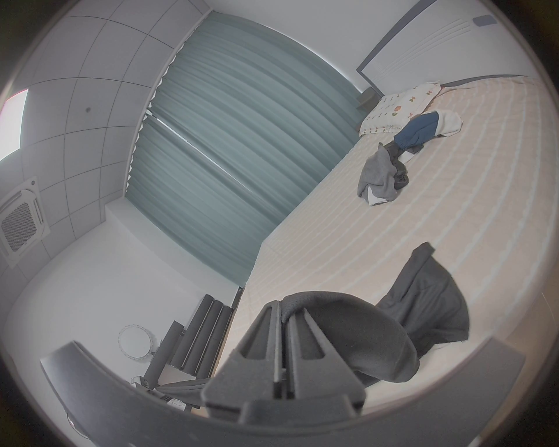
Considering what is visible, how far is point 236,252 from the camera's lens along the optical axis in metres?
2.278

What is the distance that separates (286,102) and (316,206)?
1193 mm

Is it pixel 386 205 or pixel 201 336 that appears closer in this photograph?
pixel 386 205

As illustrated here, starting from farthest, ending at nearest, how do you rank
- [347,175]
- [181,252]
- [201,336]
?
1. [181,252]
2. [201,336]
3. [347,175]

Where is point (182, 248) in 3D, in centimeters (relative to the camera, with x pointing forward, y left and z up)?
(236.9, 170.8, -43.7)

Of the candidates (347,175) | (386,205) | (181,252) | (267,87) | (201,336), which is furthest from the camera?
(181,252)

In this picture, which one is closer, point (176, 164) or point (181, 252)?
point (176, 164)

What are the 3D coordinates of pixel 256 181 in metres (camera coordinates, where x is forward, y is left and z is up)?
(1.736, 0.271, 0.503)

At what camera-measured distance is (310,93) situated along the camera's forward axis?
1250 millimetres

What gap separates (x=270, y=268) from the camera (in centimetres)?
100.7

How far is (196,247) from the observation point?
7.655 ft

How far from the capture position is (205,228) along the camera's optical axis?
2136mm

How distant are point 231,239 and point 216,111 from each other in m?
1.694

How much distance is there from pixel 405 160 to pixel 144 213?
11.145ft

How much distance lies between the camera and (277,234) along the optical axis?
1.449m

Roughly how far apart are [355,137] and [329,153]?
1.144 ft

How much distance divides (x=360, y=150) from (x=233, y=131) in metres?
1.330

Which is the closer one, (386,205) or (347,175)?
(386,205)

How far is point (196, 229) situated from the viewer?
2.167 m

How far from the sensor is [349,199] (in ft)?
2.354

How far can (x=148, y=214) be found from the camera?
7.069 ft

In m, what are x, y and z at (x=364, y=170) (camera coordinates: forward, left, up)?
(0.532, -0.339, 0.214)

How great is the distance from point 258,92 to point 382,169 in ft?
5.170
